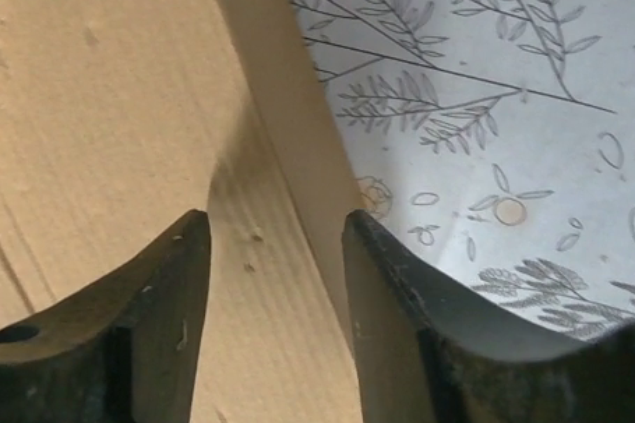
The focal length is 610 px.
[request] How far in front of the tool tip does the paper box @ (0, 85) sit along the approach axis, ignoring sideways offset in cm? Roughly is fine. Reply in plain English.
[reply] That'd be 3 centimeters.
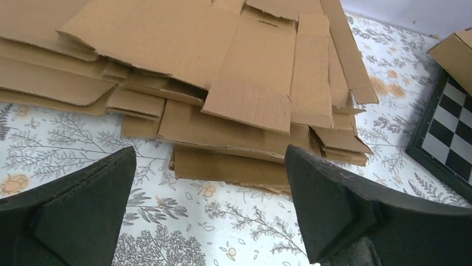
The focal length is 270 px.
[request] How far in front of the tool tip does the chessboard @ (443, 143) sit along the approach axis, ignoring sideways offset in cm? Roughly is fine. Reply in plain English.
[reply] That'd be 14 centimeters.
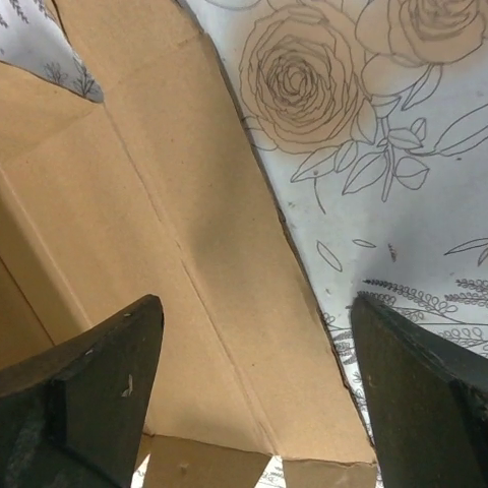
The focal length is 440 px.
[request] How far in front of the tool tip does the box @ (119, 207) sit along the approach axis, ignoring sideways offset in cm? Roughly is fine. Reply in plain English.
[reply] That'd be 5 centimeters.
